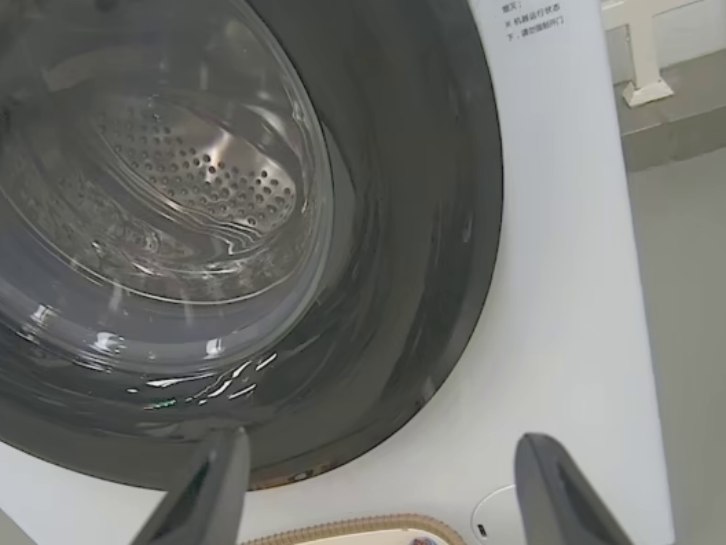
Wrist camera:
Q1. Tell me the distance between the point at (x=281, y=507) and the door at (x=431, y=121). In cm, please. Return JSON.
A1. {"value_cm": 37.0}

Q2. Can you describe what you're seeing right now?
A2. I see the front of a white washing machine with a large round dark-rimmed door, my two gripper fingers near the bottom, and part of a woven-edged container below.

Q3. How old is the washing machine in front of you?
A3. I can't tell the machine's age from this photo.

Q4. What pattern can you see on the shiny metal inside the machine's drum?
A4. Rows of small round holes

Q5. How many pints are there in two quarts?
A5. Four pints

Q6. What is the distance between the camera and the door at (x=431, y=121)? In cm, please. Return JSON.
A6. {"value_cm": 34.2}

